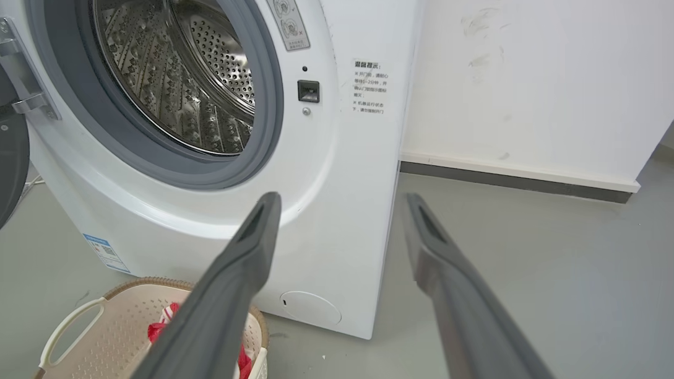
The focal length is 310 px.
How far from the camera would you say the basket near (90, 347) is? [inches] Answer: ~18.7 inches
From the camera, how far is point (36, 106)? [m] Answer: ~0.416 meters
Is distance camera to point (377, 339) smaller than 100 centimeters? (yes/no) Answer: yes
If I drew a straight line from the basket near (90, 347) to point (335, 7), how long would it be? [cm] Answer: ~60.8 centimeters
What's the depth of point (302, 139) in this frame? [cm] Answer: ~35.5 centimeters
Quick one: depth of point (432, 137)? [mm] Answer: ~933 millimeters
